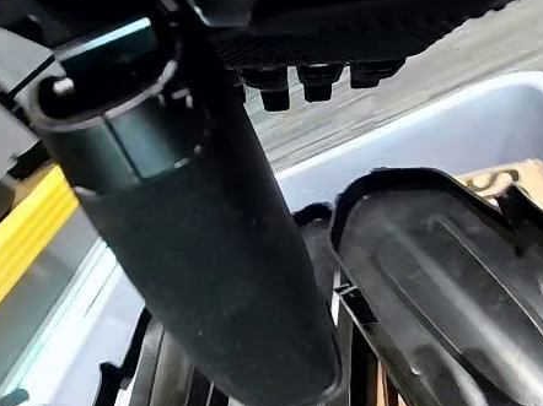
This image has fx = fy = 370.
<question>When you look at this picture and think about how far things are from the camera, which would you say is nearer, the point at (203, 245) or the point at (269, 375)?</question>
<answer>point at (203, 245)</answer>
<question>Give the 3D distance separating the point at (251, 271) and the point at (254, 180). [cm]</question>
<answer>1.8</answer>
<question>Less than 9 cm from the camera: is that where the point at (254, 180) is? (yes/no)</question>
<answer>Yes</answer>
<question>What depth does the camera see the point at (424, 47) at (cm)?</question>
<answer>6.4</answer>
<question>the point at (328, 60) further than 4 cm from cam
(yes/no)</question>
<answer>Yes</answer>
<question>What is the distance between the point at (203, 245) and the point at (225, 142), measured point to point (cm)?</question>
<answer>1.8</answer>
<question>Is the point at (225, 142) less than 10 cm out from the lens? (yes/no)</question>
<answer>Yes</answer>
